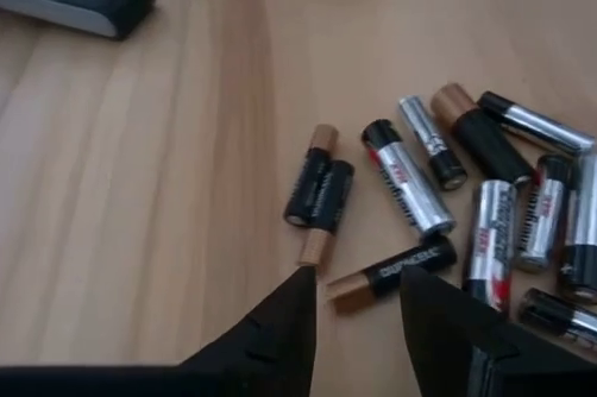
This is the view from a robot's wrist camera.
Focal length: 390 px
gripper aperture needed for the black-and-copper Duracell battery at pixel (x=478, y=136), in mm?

around 14 millimetres

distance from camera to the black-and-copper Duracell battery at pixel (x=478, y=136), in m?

around 0.138 metres

